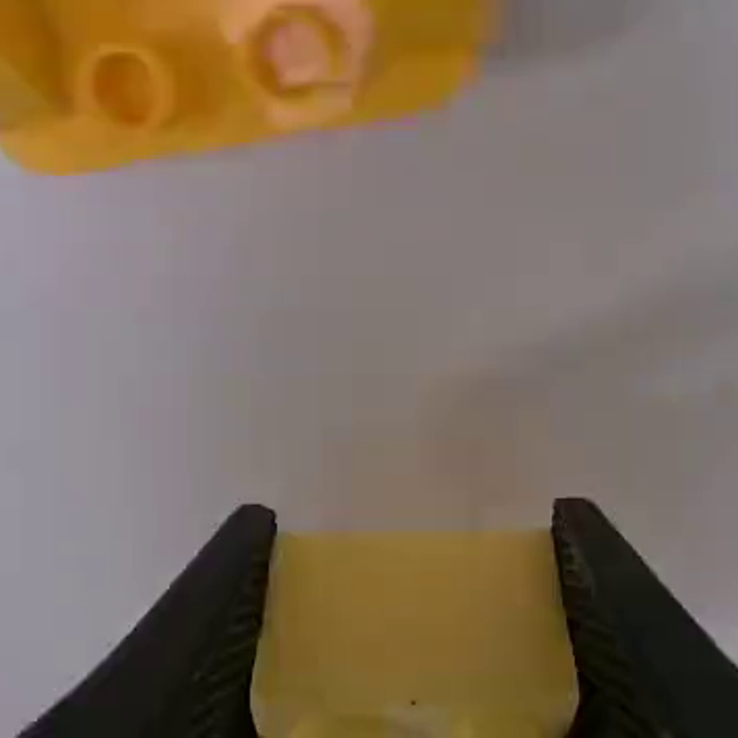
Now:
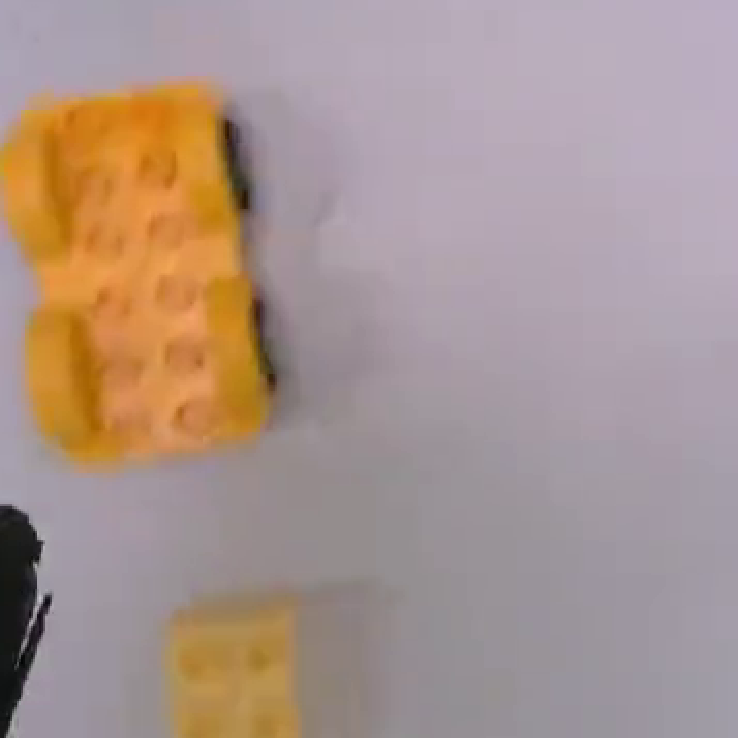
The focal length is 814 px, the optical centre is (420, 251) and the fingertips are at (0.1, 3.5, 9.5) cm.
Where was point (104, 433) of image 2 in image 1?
[74, 88]
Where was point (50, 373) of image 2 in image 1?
out of view
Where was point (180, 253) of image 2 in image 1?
out of view
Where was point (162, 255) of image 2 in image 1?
out of view
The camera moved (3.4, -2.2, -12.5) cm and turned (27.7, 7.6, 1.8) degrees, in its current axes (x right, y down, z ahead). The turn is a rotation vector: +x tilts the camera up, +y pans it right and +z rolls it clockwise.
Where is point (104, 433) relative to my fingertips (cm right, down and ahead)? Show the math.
Same point in image 1: (74, 88)
Lens distortion: small
Without the rotation = (74, 88) rotated by (-27.7, -7.6, -1.8) degrees = (-74, 508)
Shift in x = -74 − 104 = -178 px
Pixels from centre = -74 − 420 = -494 px
Depth = (focal length × move right − pixels from centre × move ahead) / shift = (814 × 3.4 − (-494) × (-12.5)) / (-178) = (2767.6 − 6175) / (-178) = -3407.4 / (-178) = 19.1 cm
Right of the camera = (x − centre x) × depth / focal length = (104 − 420) × 19.1 / 814 = -7.4 cm
Down from the camera = (y − centre y) × depth / focal length = (433 − 251) × 19.1 / 814 = 4.3 cm
Offset = (right, down, depth) − fingertips = (-7.4, 4.3, 19.1) − (0.1, 3.5, 9.5) = (-7.5, 0.8, 9.6) cm
Is that point where the fingertips would close? no
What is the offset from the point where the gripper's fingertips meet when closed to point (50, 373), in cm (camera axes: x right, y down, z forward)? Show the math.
Same point in image 1: out of view, so can't triangulate
Depth by eye ≈ 18.7 cm
Right of the camera = (x − centre x) × depth / focal length = (50 − 420) × 18.7 / 814 = -8.5 cm
Down from the camera = (y − centre y) × depth / focal length = (373 − 251) × 18.7 / 814 = 2.8 cm
Offset = (right, down, depth) − fingertips = (-8.5, 2.8, 18.7) − (0.1, 3.5, 9.5) = (-8.6, -0.7, 9.2) cm
Is that point where the fingertips would close? no
